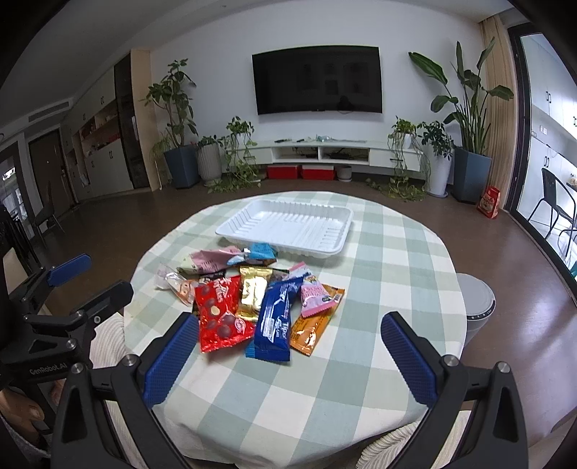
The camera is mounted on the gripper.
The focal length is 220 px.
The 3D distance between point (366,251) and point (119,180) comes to 4113 mm.
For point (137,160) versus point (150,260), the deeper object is point (137,160).
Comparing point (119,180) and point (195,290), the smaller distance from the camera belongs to point (195,290).
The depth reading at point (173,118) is 2218 mm.
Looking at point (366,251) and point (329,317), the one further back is point (366,251).
